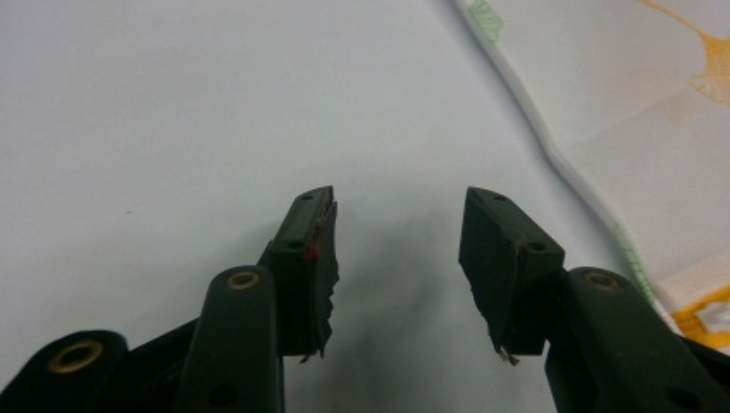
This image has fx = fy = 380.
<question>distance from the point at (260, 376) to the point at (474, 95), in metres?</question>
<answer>0.147 metres</answer>
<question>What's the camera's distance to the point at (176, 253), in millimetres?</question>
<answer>129 millimetres</answer>
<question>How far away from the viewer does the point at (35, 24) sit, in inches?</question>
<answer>7.1 inches</answer>
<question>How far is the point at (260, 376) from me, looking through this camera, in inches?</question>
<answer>2.0 inches</answer>
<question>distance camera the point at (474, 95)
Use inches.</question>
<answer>6.4 inches</answer>
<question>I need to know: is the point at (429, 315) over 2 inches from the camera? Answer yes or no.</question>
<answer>yes</answer>
